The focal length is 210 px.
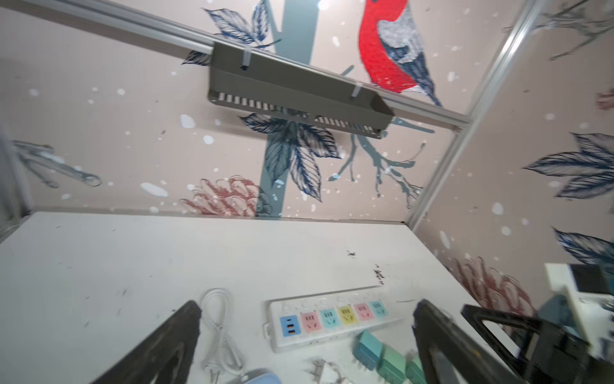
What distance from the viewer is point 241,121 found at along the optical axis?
22.59 inches

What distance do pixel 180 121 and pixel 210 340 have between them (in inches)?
17.92

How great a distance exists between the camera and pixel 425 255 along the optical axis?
751 millimetres

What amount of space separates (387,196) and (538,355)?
641 millimetres

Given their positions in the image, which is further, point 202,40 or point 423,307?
point 202,40

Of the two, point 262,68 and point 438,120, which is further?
point 438,120

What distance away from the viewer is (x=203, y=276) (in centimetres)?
47.0

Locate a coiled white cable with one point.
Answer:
[216,325]

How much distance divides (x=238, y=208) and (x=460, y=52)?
0.80m

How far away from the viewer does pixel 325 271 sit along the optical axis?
57.3 centimetres

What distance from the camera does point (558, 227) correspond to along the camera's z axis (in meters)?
0.52

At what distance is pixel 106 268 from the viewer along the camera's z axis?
428mm

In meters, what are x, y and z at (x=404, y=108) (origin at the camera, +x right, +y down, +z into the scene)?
(0.288, -0.216, 0.631)

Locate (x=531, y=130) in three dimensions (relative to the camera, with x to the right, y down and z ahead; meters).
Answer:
(0.606, -0.142, 0.578)

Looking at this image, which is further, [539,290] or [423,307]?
[539,290]

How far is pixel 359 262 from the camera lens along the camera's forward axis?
635 mm

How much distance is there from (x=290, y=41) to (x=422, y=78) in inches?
16.12

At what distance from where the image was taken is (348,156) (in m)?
0.72
